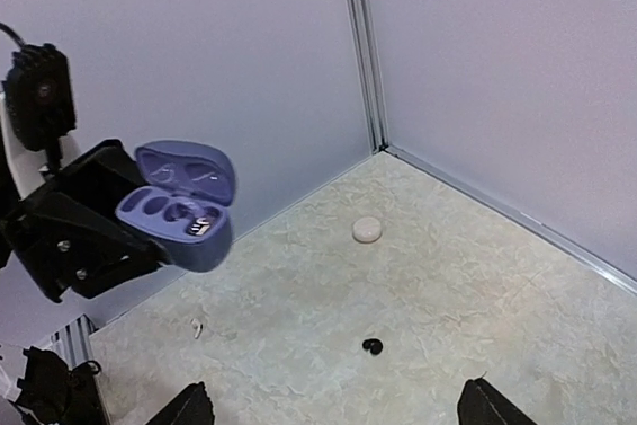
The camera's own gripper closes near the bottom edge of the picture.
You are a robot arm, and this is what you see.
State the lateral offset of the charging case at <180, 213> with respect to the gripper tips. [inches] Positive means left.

2.6

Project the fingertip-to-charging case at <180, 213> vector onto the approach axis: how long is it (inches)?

3.2

